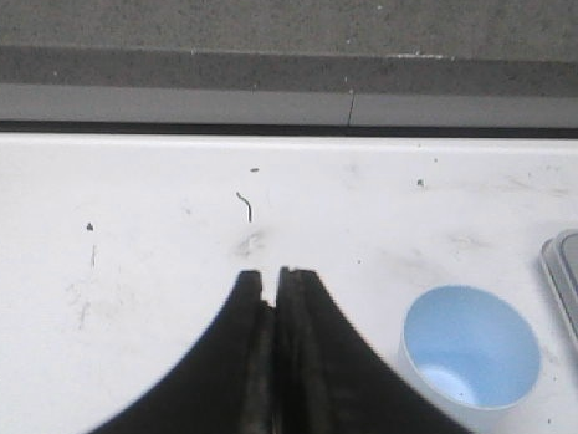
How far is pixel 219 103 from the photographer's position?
539 mm

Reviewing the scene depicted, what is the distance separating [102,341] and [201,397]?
368 mm

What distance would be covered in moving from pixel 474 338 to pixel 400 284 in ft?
0.282

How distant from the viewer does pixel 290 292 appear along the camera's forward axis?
110 millimetres

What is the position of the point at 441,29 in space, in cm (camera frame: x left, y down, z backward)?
(-13.5, -16.6, -53.2)

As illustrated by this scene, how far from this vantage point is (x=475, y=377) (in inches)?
15.90

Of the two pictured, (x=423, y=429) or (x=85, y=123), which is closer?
(x=423, y=429)

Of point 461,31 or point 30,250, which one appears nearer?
point 30,250

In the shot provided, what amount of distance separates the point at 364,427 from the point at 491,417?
298 mm

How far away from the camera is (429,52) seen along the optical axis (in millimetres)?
506

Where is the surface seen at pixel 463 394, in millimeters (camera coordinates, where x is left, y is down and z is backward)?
(-114, 116, -412)

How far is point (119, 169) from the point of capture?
1.718ft

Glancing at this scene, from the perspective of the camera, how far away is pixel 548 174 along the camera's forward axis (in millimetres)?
554

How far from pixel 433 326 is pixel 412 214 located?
0.138 metres

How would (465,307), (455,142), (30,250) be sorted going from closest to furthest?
(465,307), (30,250), (455,142)

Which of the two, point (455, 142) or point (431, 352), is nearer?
point (431, 352)

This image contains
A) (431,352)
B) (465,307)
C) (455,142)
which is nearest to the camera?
(465,307)

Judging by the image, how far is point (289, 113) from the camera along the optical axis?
554mm

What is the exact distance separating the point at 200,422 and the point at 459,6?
565 mm

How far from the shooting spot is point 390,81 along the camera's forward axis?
0.518 metres

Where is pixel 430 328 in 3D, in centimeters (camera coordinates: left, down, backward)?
(-8.9, 7.0, -39.3)

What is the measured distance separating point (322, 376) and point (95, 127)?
52.2 centimetres

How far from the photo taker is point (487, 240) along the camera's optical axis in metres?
0.498
